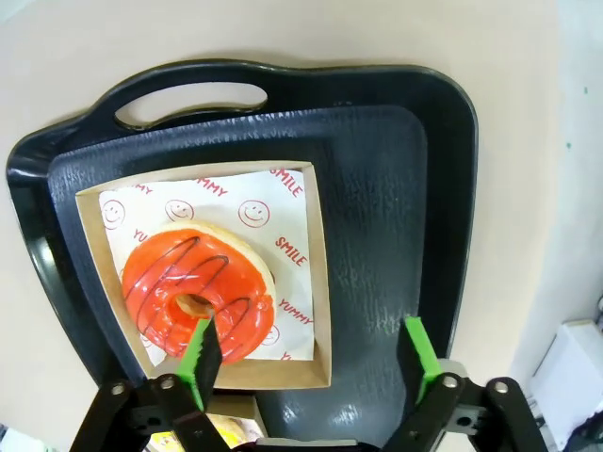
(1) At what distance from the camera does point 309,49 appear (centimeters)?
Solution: 15.8
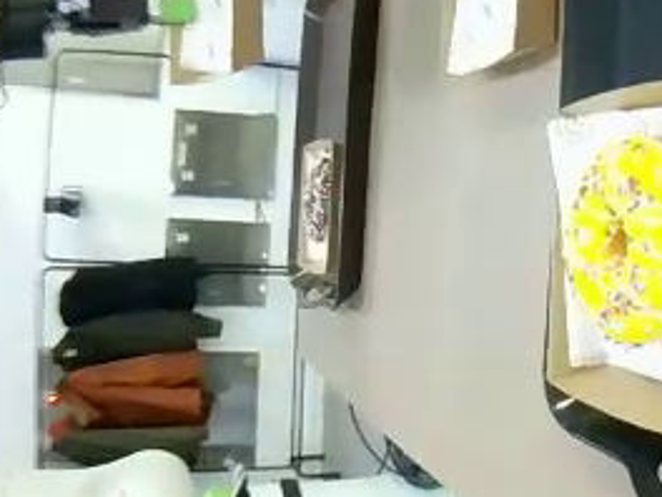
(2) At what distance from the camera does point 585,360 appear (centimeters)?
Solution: 43.9
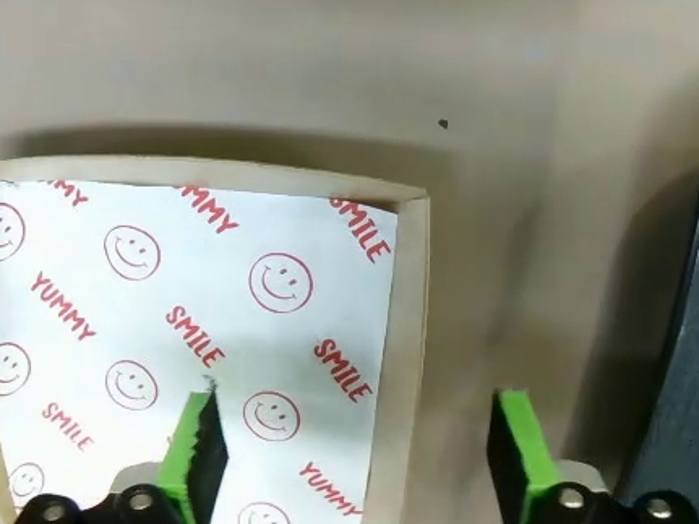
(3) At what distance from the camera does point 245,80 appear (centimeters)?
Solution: 14.7
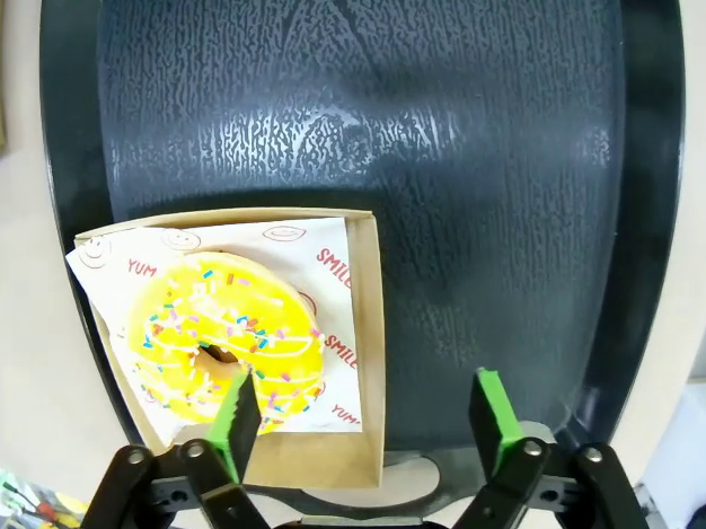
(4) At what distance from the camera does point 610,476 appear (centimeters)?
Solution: 7.5
